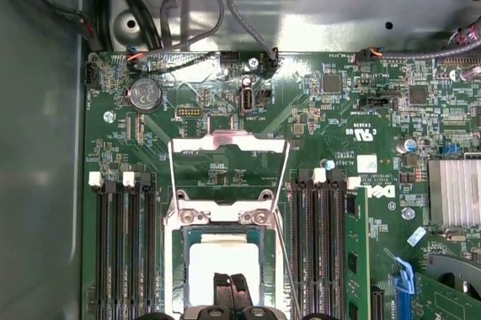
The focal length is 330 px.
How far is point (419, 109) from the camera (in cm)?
22.0
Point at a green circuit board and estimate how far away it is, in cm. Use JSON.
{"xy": [343, 113], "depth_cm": 22.0}
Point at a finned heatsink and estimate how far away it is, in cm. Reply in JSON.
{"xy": [456, 184], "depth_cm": 20.7}
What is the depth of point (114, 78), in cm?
22.0
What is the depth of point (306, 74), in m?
0.221
